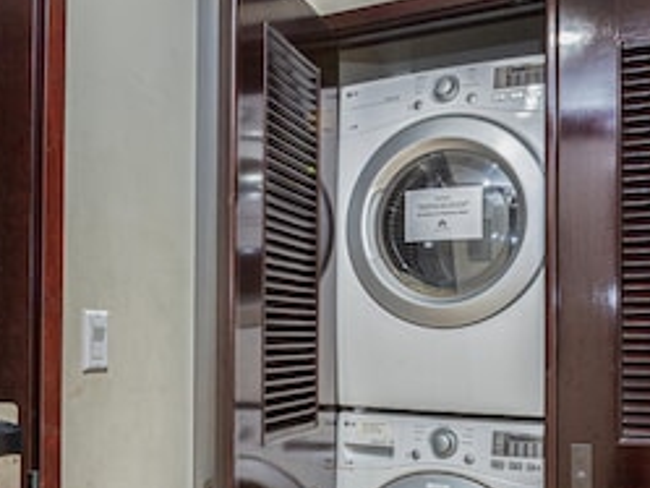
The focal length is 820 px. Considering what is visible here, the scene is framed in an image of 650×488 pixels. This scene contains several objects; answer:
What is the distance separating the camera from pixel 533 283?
84.5 inches

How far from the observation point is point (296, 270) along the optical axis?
81.6 inches

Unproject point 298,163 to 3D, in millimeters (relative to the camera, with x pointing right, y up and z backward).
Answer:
(-71, 198, -2116)

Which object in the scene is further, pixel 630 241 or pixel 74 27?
pixel 630 241

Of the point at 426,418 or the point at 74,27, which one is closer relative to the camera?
the point at 74,27

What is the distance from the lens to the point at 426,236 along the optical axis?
2330mm

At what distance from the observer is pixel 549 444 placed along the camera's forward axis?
2.05 meters

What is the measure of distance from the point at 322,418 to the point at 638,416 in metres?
0.82

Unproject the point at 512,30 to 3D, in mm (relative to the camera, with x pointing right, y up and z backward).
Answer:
(520, 589, -2425)

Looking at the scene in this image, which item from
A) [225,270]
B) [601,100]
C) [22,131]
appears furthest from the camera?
[601,100]

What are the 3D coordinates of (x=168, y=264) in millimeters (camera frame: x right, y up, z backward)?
(-341, -49, -1760)

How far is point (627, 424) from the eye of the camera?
1.98 m

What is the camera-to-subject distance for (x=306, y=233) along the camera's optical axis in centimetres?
215

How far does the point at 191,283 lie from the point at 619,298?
1023 mm

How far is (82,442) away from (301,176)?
37.1 inches

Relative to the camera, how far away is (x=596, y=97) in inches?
82.6

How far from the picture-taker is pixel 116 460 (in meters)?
1.55

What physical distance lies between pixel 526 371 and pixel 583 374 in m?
0.16

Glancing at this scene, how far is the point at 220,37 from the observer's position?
1.79m

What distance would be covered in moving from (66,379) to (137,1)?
2.57 feet

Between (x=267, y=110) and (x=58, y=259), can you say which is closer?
(x=58, y=259)

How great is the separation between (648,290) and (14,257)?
1.44 metres

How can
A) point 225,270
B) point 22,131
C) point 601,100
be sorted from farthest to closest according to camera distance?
point 601,100 → point 225,270 → point 22,131
